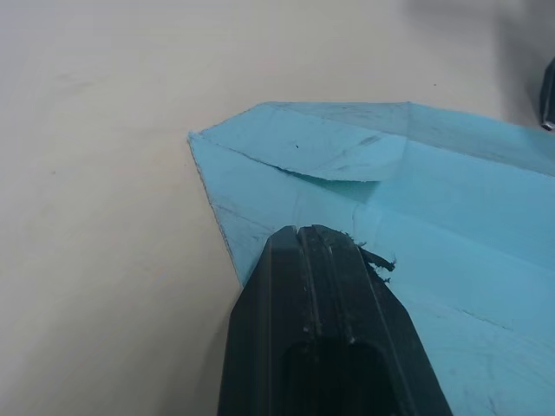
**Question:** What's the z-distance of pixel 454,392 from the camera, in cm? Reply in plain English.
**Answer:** The z-distance from the camera to pixel 454,392 is 7.5 centimeters.

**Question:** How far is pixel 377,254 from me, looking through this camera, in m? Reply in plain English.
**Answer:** Pixel 377,254 has a depth from the camera of 0.101 meters.

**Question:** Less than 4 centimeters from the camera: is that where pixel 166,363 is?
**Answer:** no

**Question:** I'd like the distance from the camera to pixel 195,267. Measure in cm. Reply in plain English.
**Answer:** Looking through the camera, pixel 195,267 is about 9.3 centimeters away.

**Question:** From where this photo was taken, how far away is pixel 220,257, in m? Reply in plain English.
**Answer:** Pixel 220,257 appears at a camera distance of 0.095 meters.

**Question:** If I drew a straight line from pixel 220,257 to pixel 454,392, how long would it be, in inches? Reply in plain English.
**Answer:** Going straight from pixel 220,257 to pixel 454,392 covers 2.6 inches.

